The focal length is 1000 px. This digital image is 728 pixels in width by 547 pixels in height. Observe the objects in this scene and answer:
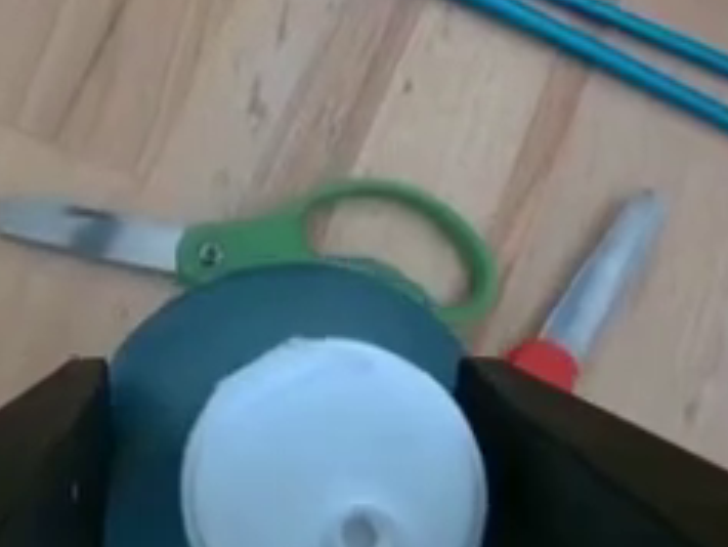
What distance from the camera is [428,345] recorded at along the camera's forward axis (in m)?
0.104

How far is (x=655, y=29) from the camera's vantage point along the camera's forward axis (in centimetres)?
27.7

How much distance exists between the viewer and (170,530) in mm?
92

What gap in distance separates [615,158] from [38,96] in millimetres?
151

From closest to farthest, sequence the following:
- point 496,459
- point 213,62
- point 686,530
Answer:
point 686,530
point 496,459
point 213,62

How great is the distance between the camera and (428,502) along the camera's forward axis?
88 mm

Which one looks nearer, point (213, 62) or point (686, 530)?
point (686, 530)

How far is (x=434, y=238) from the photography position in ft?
0.852

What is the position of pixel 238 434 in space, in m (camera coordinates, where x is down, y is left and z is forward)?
(0.014, 0.011, 0.085)

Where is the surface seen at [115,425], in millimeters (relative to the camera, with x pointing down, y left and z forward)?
(15, 25, 99)

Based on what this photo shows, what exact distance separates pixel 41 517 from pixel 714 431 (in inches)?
8.93

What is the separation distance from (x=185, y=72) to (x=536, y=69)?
93 mm

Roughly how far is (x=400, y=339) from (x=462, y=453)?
0.016 m

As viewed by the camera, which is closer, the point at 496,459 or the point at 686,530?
the point at 686,530

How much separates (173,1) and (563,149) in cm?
10.9

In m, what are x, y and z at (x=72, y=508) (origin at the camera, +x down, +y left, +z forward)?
(0.020, 0.025, 0.083)

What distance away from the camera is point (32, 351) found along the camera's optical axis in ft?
0.763

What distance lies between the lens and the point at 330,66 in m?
0.259

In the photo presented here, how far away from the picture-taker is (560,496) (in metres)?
0.087

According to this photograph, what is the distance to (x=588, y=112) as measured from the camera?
27.4 cm

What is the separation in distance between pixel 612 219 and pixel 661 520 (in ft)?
0.674

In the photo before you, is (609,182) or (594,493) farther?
(609,182)

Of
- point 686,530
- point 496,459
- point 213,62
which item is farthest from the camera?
point 213,62
